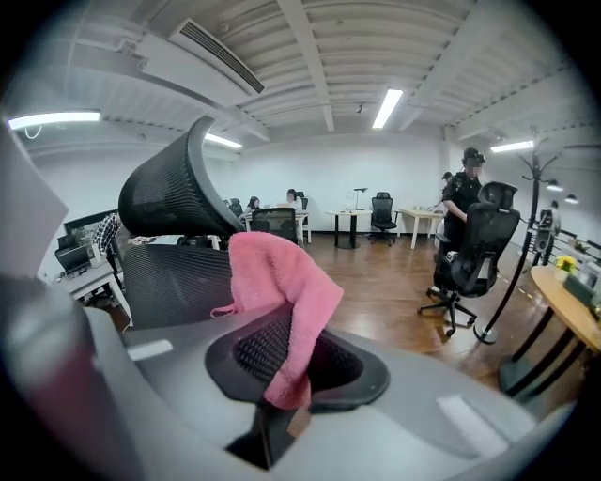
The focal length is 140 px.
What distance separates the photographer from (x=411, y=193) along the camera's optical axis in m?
2.827

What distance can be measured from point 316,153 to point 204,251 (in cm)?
373.3

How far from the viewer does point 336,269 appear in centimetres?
209.1

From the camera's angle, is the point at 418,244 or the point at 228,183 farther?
the point at 228,183

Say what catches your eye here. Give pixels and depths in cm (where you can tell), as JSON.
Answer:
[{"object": "headrest", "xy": [174, 198]}, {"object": "pink cloth", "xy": [283, 283], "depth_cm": 10.4}]

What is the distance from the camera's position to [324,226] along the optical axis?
3651 millimetres

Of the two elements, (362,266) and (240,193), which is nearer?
(362,266)

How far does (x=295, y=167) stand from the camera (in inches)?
136.19

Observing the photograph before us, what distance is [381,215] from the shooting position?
10.107ft

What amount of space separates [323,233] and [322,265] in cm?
158.4

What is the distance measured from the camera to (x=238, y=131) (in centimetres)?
301.0

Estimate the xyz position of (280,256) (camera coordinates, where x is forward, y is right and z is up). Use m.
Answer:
(0.108, -0.016, -0.016)

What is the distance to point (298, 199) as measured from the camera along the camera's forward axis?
3220mm

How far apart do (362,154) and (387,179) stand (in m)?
0.832

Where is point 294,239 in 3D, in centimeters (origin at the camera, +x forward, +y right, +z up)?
(151.7, -7.2, -2.5)

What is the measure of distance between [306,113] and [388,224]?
10.183ft

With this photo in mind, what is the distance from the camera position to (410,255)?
224.5 cm

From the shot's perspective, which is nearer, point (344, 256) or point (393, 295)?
point (393, 295)
